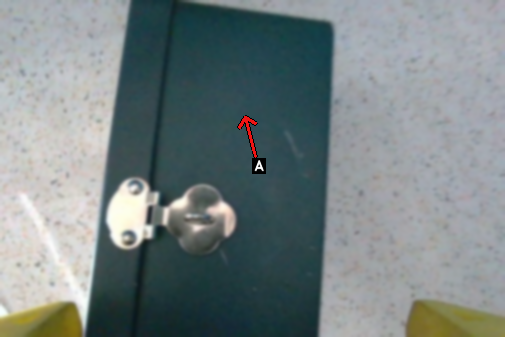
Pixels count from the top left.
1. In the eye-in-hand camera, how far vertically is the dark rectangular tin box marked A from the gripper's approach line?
up 0.046 m
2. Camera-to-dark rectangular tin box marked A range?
0.117 m
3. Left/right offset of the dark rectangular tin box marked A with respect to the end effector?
right 0.001 m
